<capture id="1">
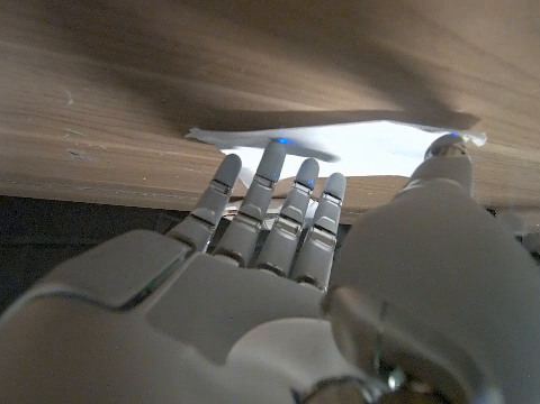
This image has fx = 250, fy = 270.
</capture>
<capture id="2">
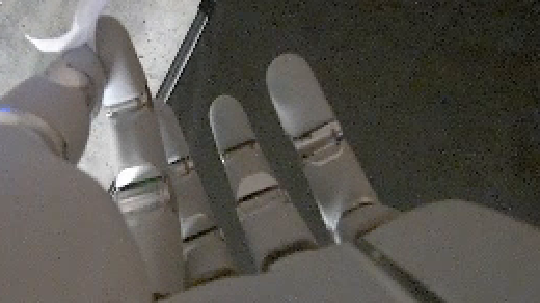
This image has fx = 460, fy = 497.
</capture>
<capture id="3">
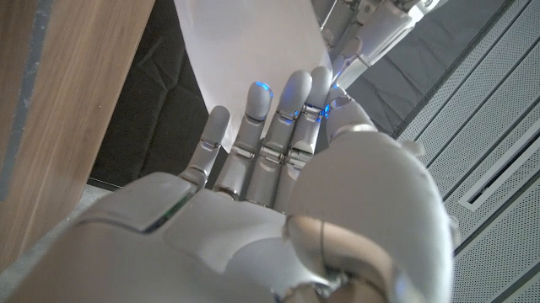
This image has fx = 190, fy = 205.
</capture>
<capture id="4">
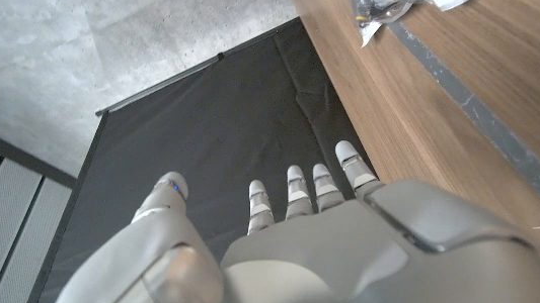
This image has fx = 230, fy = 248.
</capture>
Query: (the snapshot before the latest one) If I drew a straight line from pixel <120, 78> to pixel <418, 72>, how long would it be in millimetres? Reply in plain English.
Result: They're about 890 mm apart.
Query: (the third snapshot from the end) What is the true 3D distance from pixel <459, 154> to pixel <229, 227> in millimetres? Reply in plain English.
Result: The distance is about 322 mm.
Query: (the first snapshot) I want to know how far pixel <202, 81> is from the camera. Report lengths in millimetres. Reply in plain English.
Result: Approximately 105 mm.
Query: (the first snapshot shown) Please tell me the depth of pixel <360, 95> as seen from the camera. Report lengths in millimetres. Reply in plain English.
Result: 102 mm, roughly.
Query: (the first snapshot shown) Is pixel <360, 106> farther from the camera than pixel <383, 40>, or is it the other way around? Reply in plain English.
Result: Pixel <360, 106> is deeper.
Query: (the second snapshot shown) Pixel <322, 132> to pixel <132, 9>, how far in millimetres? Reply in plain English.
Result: The distance is about 772 mm.
